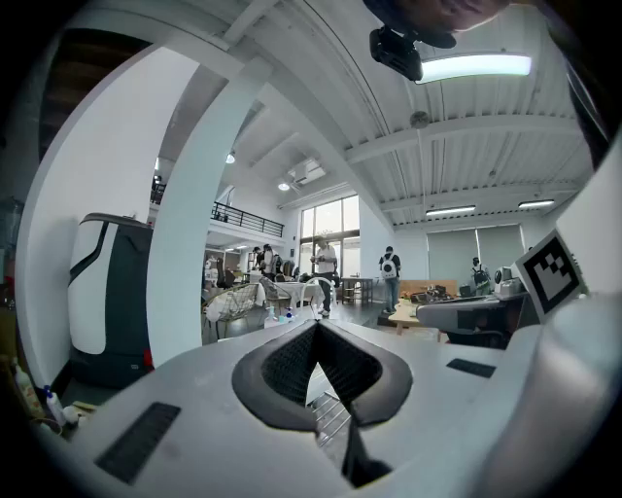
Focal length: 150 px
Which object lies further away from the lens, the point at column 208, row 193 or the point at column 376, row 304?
the point at column 376, row 304
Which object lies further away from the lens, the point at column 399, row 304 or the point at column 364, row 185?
the point at column 364, row 185
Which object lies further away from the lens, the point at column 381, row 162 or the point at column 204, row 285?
the point at column 204, row 285
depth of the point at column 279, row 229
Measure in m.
7.42 m
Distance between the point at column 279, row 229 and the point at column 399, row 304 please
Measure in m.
6.62 m
